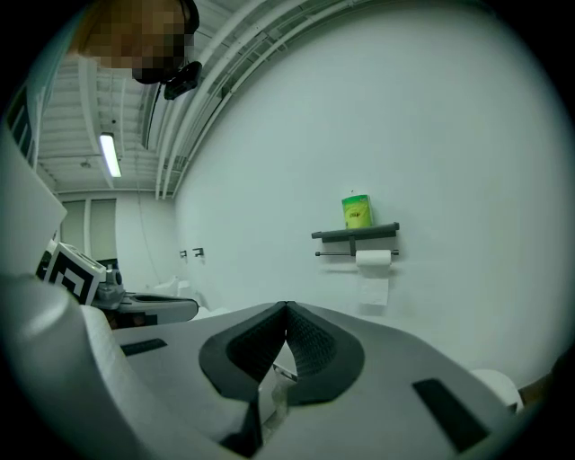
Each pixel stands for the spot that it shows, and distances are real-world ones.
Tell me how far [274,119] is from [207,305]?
8.054 feet

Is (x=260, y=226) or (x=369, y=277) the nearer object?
(x=369, y=277)

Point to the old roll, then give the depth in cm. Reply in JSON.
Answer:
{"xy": [375, 260], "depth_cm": 37.2}

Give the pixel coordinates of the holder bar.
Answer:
(337, 254)

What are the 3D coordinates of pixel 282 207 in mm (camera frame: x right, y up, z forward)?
(-28, 117, 701)

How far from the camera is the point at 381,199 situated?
419 millimetres

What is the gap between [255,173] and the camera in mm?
821

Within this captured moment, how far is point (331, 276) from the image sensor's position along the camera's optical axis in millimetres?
558

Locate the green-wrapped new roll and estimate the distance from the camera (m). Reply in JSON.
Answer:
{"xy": [357, 211], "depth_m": 0.397}

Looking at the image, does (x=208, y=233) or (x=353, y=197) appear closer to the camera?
(x=353, y=197)

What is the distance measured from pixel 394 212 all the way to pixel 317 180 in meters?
0.334

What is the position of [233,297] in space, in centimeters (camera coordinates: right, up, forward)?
(-51.9, -64.0, 115.7)

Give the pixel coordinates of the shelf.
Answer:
(355, 234)

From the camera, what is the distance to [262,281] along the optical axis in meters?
0.850

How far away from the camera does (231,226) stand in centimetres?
104.6

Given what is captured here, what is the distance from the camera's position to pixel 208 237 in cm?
139.3

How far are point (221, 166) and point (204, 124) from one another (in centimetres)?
88.0

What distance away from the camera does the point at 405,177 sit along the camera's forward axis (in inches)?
14.09

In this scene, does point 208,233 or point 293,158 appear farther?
point 208,233

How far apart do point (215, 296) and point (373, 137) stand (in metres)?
2.021

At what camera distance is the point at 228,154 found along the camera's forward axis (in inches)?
40.85
